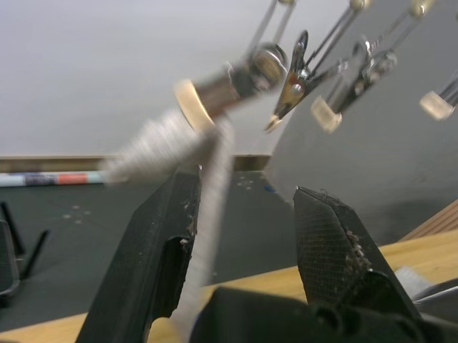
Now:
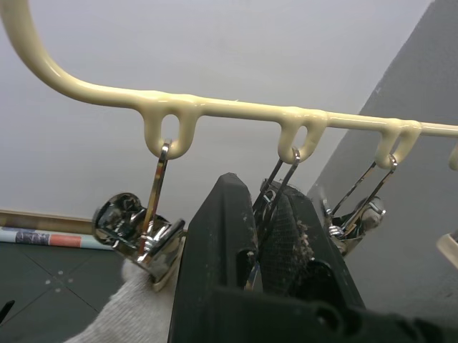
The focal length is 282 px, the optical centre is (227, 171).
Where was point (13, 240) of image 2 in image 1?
[23, 184]
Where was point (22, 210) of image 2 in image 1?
[23, 154]
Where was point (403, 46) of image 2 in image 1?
out of view
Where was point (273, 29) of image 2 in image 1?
out of view
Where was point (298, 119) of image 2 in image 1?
moved
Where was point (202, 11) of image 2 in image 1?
out of view
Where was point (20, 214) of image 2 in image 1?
[22, 159]
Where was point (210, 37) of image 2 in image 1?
out of view
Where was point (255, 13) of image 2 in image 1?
out of view
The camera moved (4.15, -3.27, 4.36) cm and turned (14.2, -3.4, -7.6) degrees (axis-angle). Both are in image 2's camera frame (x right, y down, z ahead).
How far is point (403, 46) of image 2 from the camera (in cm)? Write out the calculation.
Same point in image 1: out of view, so can't triangulate
Estimated depth ≈ 79.9 cm
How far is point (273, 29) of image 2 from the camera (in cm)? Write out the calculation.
Same point in image 1: out of view, so can't triangulate
Estimated depth ≈ 70.2 cm
